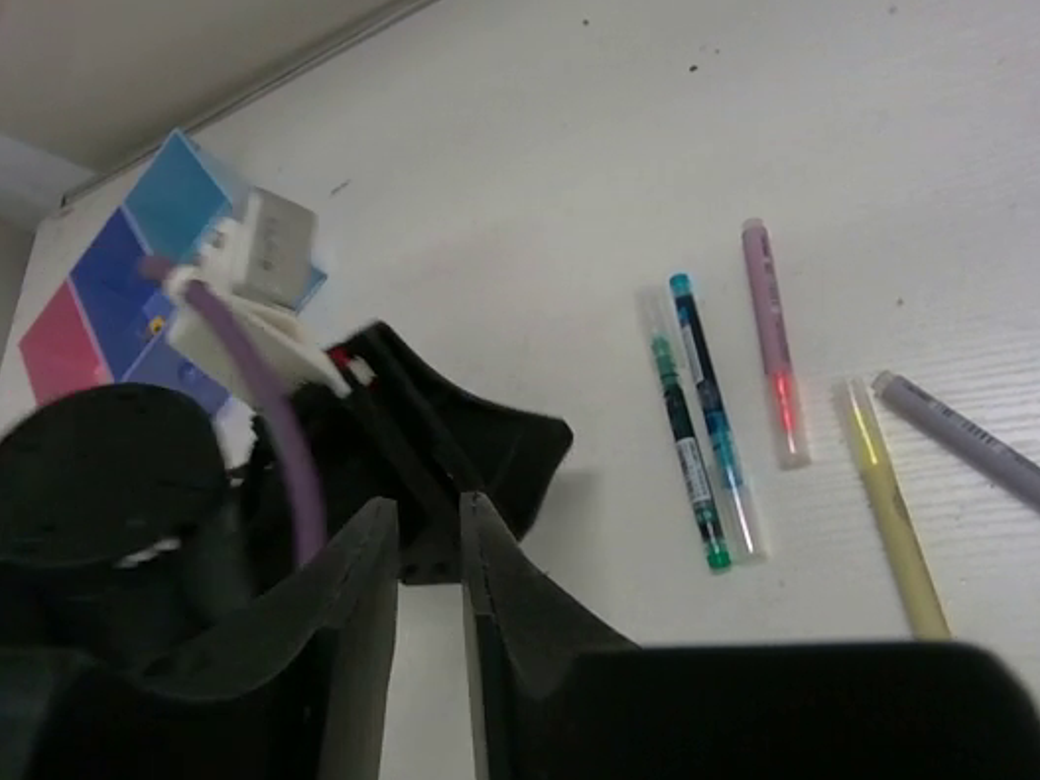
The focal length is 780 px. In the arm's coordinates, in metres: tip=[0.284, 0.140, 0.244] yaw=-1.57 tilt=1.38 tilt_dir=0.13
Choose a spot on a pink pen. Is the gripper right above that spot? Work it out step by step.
Pink pen: pixel (775, 347)
Going straight down, the gripper lands at: (758, 656)
Offset right in the picture ≈ 0.034 m
Offset up in the picture ≈ 0.125 m
Picture right, in the arm's axes = (cos(yaw), sin(yaw)) = (cos(-1.57), sin(-1.57)) = (0.001, -1.000)
Picture up, in the arm's axes = (-sin(yaw), cos(yaw)) = (1.000, 0.001)
Move = offset right × picture right + offset up × picture up = 0.034 × (0.001, -1.000) + 0.125 × (1.000, 0.001) = (0.125, -0.034) m
Goal = tip + move = (0.284, 0.140) + (0.125, -0.034) = (0.409, 0.106) m
Distance to move = √(0.125² + (-0.034)²) = 0.130 m
Lined up (within 0.02 m)? 0.130 ≥ 0.02, so no
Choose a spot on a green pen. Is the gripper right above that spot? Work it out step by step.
Green pen: pixel (674, 396)
Going straight down, the gripper lands at: (758, 656)
Offset right in the picture ≈ -0.014 m
Offset up in the picture ≈ 0.116 m
Picture right, in the arm's axes = (cos(yaw), sin(yaw)) = (cos(-1.57), sin(-1.57)) = (0.001, -1.000)
Picture up, in the arm's axes = (-sin(yaw), cos(yaw)) = (1.000, 0.001)
Move = offset right × picture right + offset up × picture up = -0.014 × (0.001, -1.000) + 0.116 × (1.000, 0.001) = (0.116, 0.014) m
Goal = tip + move = (0.284, 0.140) + (0.116, 0.014) = (0.400, 0.154) m
Distance to move = √(0.116² + 0.014²) = 0.117 m
Lined up (within 0.02 m)? 0.117 ≥ 0.02, so no
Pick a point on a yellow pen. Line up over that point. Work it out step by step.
Yellow pen: pixel (861, 430)
Going straight down, the gripper lands at: (758, 656)
Offset right in the picture ≈ 0.058 m
Offset up in the picture ≈ 0.080 m
Picture right, in the arm's axes = (cos(yaw), sin(yaw)) = (cos(-1.57), sin(-1.57)) = (0.001, -1.000)
Picture up, in the arm's axes = (-sin(yaw), cos(yaw)) = (1.000, 0.001)
Move = offset right × picture right + offset up × picture up = 0.058 × (0.001, -1.000) + 0.080 × (1.000, 0.001) = (0.080, -0.058) m
Goal = tip + move = (0.284, 0.140) + (0.080, -0.058) = (0.364, 0.082) m
Distance to move = √(0.080² + (-0.058)²) = 0.099 m
Lined up before the move (within 0.02 m)? 0.099 ≥ 0.02, so no
